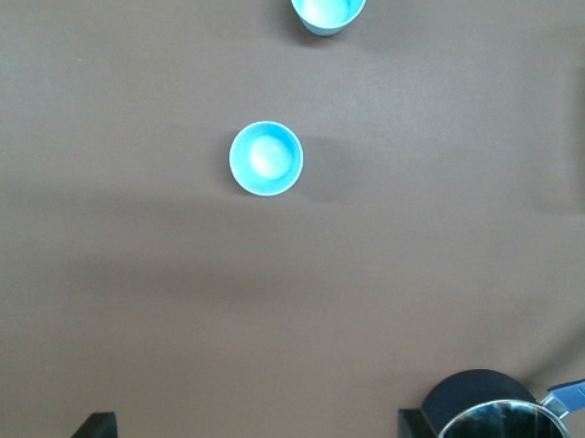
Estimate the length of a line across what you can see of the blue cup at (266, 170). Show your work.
True size ≈ 8.4 cm
Opposite edges: (266, 122), (266, 196)
Size in the image = 196 - 122 = 74 px
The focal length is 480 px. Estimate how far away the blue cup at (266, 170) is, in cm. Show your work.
Depth = focal length * true size / size in the image = 480 * 8.4 / 74 = 54.5 cm
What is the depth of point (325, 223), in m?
0.588
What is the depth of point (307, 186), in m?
0.580
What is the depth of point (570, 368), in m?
0.616
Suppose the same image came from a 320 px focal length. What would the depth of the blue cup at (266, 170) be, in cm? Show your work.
Depth = focal length * true size / size in the image = 320 * 8.4 / 74 = 36.3 cm
